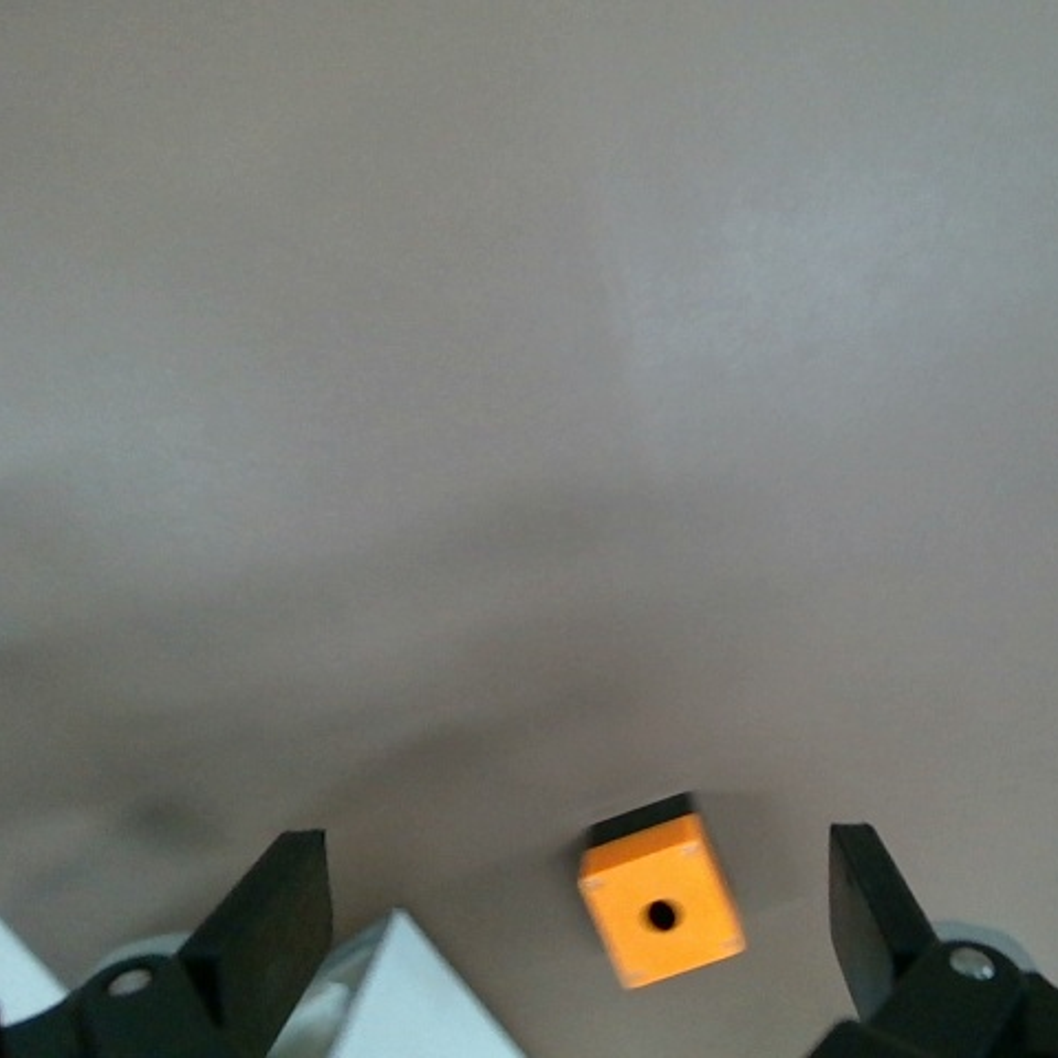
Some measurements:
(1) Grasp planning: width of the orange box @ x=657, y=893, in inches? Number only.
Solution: 3.1
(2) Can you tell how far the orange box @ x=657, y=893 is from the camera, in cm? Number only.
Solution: 49.6
